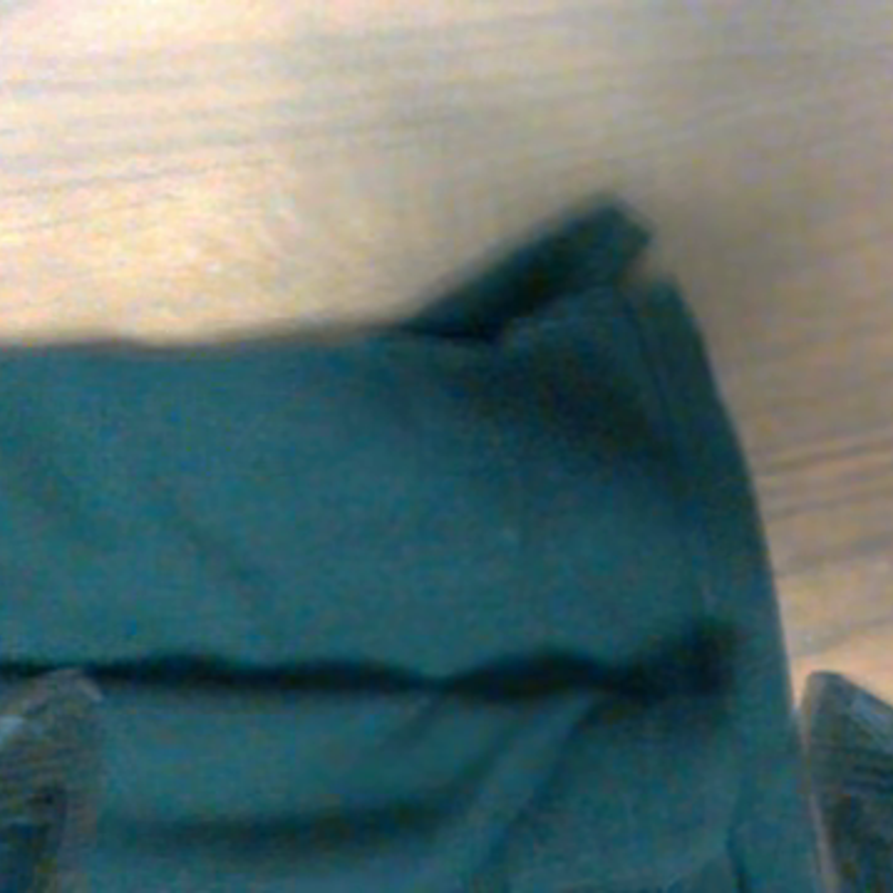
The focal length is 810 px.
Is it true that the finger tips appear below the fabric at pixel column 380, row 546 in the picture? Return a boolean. true
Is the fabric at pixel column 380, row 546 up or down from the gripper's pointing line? down
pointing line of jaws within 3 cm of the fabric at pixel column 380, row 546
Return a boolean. false
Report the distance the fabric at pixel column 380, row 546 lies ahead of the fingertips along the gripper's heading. 0.107 m
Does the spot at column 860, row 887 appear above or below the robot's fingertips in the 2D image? below
